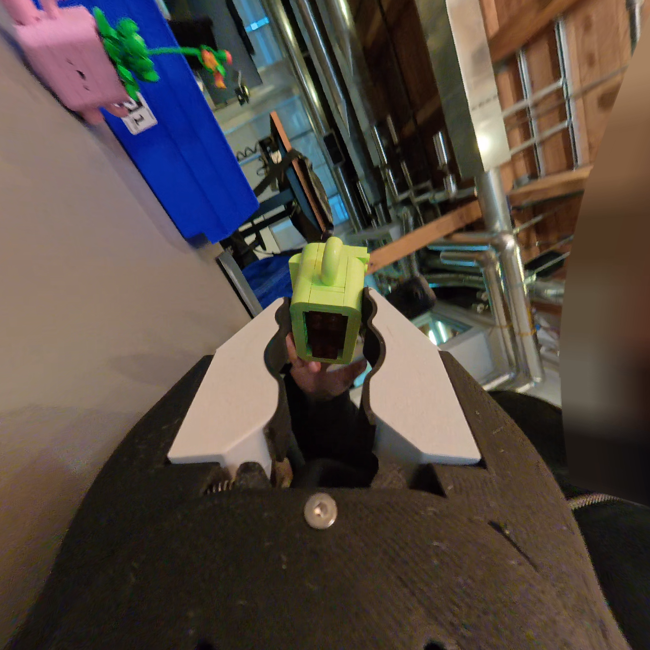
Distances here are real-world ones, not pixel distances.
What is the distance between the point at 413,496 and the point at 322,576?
21mm

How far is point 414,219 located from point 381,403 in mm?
4464

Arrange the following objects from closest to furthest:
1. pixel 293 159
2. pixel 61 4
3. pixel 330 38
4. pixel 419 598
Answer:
pixel 419 598 → pixel 61 4 → pixel 293 159 → pixel 330 38

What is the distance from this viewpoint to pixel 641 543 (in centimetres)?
18.4

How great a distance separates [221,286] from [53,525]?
0.342 m

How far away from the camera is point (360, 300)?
133 mm

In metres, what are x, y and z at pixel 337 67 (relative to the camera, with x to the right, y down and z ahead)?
(0.201, -4.192, 4.434)

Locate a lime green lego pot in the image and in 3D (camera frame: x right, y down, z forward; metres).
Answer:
(328, 281), at (0.002, -0.021, 0.131)

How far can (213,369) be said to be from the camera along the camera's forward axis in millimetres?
87

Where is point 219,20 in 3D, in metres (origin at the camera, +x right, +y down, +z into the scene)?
(-1.678, -4.840, 4.339)

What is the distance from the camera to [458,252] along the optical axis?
9.771ft

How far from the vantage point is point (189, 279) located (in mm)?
288

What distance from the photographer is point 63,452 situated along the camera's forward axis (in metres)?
0.096

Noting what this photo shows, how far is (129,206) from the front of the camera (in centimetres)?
23.9

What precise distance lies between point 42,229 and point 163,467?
5.94 inches

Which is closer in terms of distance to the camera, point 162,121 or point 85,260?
point 85,260

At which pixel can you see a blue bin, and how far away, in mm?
[182, 141], 296 mm

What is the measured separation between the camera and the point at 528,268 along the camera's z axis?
110.98 inches
